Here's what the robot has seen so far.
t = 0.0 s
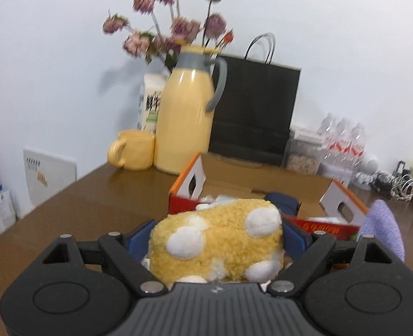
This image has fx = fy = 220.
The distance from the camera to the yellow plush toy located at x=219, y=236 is 119 millimeters.
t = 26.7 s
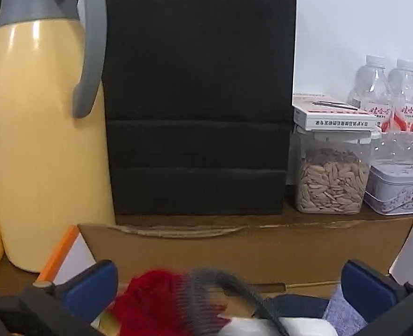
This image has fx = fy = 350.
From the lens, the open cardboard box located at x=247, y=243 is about 303 millimeters away.
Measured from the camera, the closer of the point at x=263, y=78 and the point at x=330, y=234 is the point at x=330, y=234.
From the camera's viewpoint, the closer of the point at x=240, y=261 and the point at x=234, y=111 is the point at x=240, y=261.
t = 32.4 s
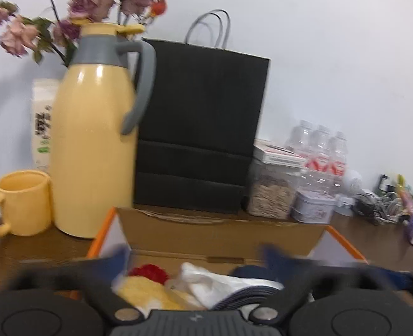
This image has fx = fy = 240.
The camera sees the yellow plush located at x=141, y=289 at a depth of 160 millimeters.
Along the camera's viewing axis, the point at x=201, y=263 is 310 millimeters out.
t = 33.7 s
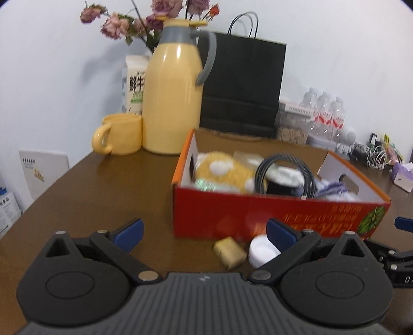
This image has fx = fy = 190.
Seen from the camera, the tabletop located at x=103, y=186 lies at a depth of 286 millimeters.
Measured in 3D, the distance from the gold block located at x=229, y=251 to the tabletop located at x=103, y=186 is 225 millimeters.
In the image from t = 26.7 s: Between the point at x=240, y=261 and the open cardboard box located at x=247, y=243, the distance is 21 millimeters.
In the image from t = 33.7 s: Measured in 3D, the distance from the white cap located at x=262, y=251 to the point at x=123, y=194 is 212 millimeters.
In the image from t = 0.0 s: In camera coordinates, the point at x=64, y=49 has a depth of 736 millimeters.
